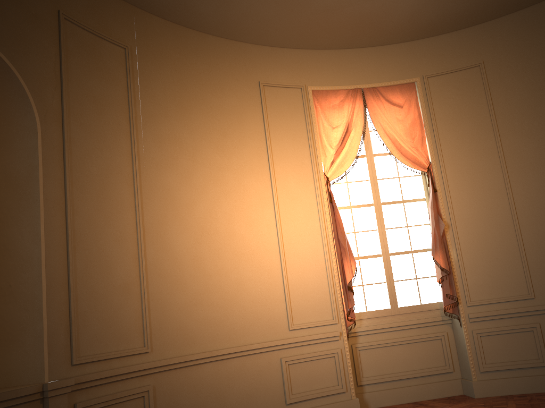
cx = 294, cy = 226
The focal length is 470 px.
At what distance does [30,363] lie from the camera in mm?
3155

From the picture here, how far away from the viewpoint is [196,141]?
15.7ft

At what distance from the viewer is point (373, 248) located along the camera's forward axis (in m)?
5.60

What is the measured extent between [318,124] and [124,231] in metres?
2.65

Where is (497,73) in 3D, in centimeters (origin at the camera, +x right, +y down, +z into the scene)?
(238, -179, 554)

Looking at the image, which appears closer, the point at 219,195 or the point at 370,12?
the point at 219,195

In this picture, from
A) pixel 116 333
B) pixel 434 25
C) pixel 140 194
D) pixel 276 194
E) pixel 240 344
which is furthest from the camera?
pixel 434 25

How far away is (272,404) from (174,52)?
3.69m

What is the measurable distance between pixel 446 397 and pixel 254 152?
3.47 meters

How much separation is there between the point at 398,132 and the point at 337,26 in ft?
4.64

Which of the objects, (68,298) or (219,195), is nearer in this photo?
(68,298)

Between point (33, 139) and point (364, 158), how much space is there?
3650 millimetres

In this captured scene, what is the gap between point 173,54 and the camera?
191 inches

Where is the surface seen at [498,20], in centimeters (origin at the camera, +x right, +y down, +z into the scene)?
(243, -244, 561)

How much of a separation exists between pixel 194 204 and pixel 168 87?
1204 millimetres

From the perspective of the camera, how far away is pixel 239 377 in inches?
177

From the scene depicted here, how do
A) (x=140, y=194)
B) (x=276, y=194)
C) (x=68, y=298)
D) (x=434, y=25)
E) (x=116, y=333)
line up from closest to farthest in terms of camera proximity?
(x=68, y=298), (x=116, y=333), (x=140, y=194), (x=276, y=194), (x=434, y=25)

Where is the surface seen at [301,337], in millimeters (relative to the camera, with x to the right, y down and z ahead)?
(75, 1156, 4892)

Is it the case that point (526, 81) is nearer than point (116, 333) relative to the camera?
No

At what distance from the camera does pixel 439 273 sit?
17.5 ft

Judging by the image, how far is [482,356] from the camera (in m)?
5.13

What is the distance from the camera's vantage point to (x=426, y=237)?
568 centimetres

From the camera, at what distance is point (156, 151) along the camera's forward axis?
4.44 metres
